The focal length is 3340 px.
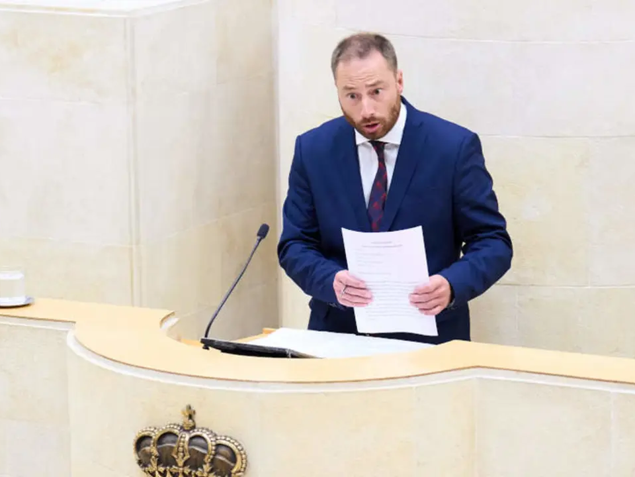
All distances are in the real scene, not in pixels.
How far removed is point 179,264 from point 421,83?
2378 millimetres

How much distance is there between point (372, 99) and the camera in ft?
36.1

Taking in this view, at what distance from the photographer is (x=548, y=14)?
1243 cm

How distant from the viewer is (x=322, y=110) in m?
13.7

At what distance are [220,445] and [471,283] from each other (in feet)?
5.42

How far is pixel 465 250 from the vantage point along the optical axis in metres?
11.3

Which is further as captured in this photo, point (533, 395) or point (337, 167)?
point (337, 167)

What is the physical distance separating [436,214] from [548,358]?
1.86m

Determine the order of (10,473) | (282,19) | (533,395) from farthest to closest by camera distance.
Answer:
(282,19), (10,473), (533,395)

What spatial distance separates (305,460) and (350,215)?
6.73ft

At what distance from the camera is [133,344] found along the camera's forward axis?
10103mm

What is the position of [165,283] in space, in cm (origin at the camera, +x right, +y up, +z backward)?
(-67, -20, -1478)

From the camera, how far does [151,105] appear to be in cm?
1428

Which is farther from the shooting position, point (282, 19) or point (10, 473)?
point (282, 19)

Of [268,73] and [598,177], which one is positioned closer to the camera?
[598,177]

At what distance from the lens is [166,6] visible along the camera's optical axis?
46.8ft

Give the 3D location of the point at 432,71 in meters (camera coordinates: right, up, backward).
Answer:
(0.44, 0.64, -12.87)

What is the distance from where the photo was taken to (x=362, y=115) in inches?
435

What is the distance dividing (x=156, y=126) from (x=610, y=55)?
264cm

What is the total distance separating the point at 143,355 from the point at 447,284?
1238 mm

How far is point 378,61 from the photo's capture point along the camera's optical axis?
1094cm

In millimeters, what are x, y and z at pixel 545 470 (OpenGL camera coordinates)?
(643, -654, -9428)

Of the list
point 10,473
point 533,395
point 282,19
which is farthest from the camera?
point 282,19
